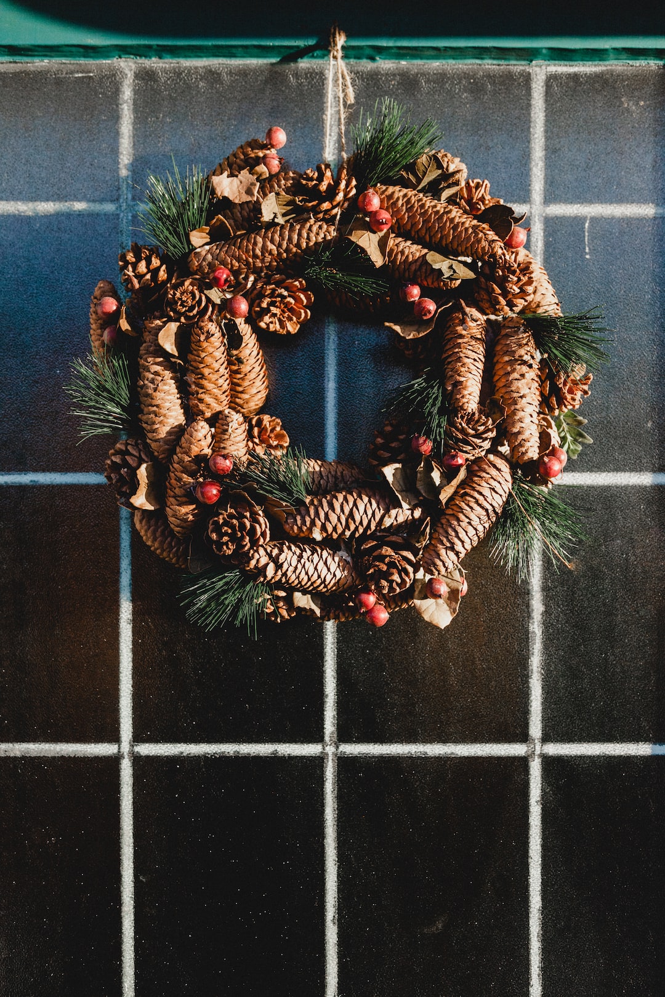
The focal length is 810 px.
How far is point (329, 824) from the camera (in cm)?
66.1
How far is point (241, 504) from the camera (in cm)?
55.7
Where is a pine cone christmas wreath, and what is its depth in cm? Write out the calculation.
Position in the image: (427, 428)
Edges: (92, 308), (578, 452)
Size in pixels = sqrt((578 - 92)**2 + (452 - 308)**2) = 507 px
True size ~ 35.5 cm
Depth = focal length * true size / size in pixels = 810 * 35.5 / 507 = 56.7 cm
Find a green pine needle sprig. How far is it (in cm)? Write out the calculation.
Position in the image: (534, 528)
Edges: (507, 568), (557, 495)
Size in pixels = sqrt((557 - 507)**2 + (568 - 495)**2) = 88 px
True size ~ 6.5 cm
Depth = focal length * true size / size in pixels = 810 * 6.5 / 88 = 59.8 cm
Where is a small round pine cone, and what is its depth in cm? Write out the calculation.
Position in the image: (125, 469)
Edges: (120, 504), (130, 440)
Size in pixels = sqrt((130 - 120)**2 + (504 - 440)**2) = 65 px
True size ~ 4.6 cm
Depth = focal length * true size / size in pixels = 810 * 4.6 / 65 = 57.3 cm
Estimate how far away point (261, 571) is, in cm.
55.8
